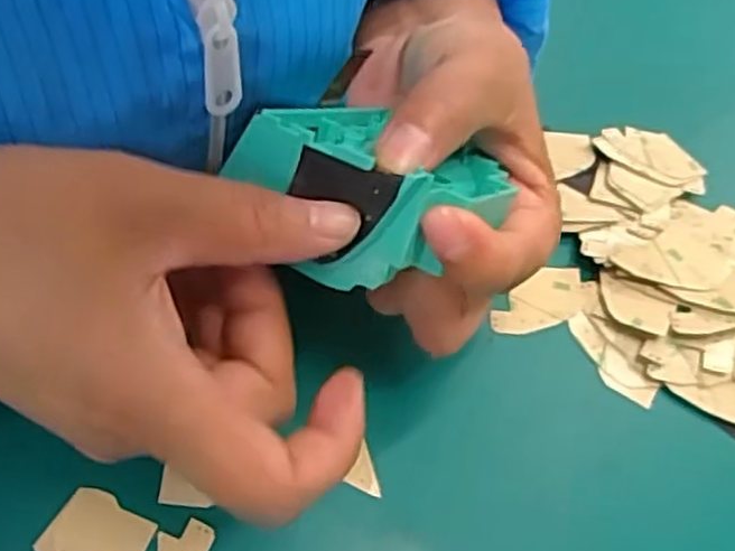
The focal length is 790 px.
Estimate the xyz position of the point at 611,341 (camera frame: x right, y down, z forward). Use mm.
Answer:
(92, 26, 317)

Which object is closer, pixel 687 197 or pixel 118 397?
pixel 118 397

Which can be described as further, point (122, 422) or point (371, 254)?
point (371, 254)

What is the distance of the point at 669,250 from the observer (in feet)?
1.077

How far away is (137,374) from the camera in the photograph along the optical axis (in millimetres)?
169

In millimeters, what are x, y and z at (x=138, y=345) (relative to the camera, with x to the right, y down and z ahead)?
(-51, 16, 170)

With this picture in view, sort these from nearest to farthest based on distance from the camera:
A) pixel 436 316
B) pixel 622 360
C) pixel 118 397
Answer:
1. pixel 118 397
2. pixel 436 316
3. pixel 622 360

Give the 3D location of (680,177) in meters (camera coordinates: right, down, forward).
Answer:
(0.131, -0.041, 0.361)

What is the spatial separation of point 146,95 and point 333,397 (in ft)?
0.304

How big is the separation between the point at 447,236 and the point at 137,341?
89 millimetres

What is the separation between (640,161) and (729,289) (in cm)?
7.1

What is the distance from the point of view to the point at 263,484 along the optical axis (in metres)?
0.178

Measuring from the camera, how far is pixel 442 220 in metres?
0.216

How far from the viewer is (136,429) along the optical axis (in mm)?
170

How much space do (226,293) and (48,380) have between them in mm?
63

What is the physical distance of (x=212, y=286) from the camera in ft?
0.713

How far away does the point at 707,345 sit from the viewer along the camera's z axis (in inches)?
12.24

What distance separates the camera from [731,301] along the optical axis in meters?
0.318

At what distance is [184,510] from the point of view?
253 millimetres

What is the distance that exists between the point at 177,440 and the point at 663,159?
0.891 ft

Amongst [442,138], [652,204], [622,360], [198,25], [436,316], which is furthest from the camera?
[652,204]

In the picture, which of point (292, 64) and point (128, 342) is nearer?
point (128, 342)
